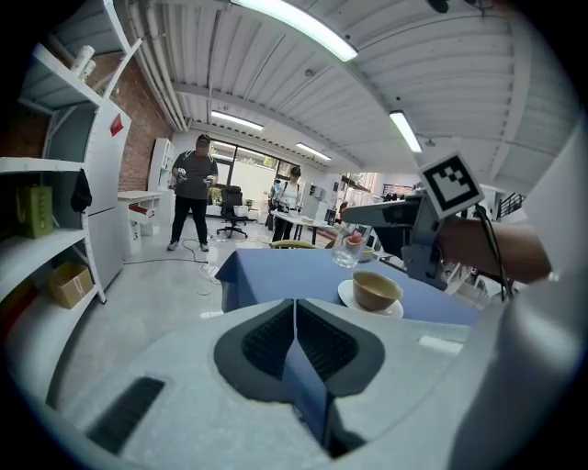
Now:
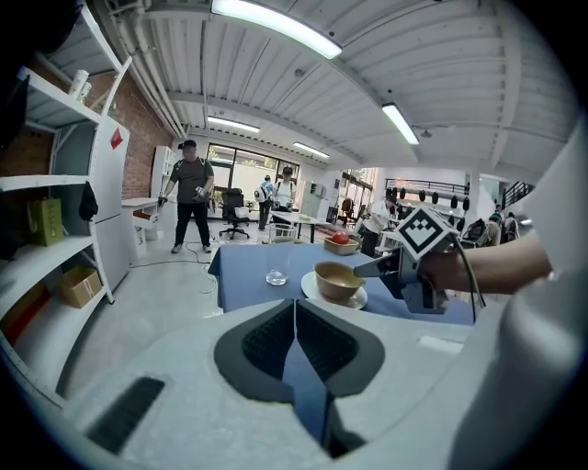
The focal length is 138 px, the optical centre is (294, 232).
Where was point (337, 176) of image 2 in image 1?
[336, 179]
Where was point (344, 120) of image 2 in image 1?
[349, 124]
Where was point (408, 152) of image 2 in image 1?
[410, 160]
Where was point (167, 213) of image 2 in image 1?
[164, 208]
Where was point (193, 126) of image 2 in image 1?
[195, 120]
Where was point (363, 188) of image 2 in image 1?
[361, 192]
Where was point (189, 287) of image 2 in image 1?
[186, 288]
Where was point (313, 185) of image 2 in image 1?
[313, 187]
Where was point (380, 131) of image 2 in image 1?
[384, 137]
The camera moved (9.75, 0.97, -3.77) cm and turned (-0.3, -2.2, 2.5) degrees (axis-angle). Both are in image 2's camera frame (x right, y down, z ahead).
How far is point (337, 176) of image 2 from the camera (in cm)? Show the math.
Same point in image 1: (336, 179)
Lens distortion: small
Corrected for the turn = (336, 179) rotated by (0.3, 2.2, -2.5) degrees = (340, 176)
Shift in x = 340 − 337 = 3 px, too small to triangulate
Depth ≈ 551.6 cm
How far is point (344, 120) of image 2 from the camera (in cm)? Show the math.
Same point in image 1: (349, 124)
Lens distortion: too large to triangulate
Depth ≈ 237.8 cm
